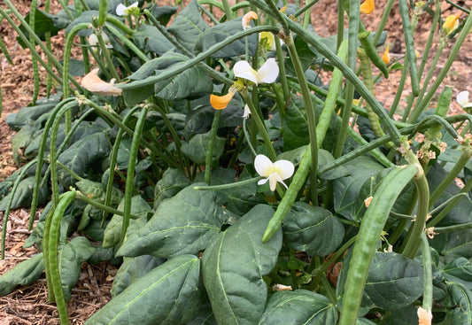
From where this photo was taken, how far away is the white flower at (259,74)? Somewhere near 53 centimeters.
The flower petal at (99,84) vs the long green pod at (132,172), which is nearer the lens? Closer: the flower petal
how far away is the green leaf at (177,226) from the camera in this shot Somewhere near 60 centimeters.
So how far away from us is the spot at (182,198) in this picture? Looks like 63 centimeters.
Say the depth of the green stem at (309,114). 52 centimeters.
